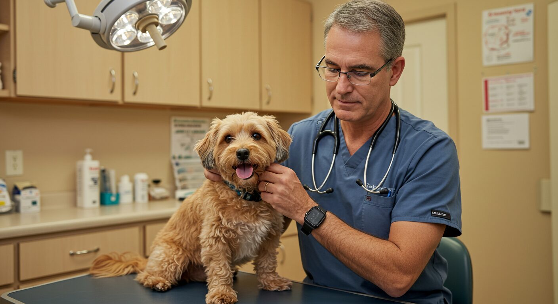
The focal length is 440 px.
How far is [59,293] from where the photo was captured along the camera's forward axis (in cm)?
125

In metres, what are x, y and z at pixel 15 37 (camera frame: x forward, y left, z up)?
(2.23, 1.32, 0.57)

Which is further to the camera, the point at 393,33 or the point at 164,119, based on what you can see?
the point at 164,119

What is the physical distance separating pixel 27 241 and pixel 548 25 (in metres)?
2.83

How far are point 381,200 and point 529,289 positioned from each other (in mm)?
1907

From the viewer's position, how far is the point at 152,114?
3.21 m

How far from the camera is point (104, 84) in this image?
2.54m

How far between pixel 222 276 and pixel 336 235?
0.33 meters

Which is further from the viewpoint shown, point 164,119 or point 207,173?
point 164,119

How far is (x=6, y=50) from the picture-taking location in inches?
88.7

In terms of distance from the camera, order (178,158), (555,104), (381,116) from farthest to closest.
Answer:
(178,158)
(555,104)
(381,116)

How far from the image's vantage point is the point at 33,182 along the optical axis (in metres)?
2.63

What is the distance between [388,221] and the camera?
138 centimetres

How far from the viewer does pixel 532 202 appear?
2.66 meters

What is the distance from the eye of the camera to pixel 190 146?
342 centimetres

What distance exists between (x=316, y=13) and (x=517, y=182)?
6.74ft

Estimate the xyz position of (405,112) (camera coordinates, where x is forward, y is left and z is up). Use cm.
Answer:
(154, -44, 14)

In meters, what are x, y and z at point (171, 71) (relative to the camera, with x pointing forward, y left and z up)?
(2.81, 0.68, 0.51)

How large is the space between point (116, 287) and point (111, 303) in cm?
14

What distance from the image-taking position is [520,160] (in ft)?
8.89

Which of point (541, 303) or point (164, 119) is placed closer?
point (541, 303)

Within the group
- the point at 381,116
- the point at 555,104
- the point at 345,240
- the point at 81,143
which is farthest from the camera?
the point at 81,143

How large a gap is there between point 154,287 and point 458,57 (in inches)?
98.8
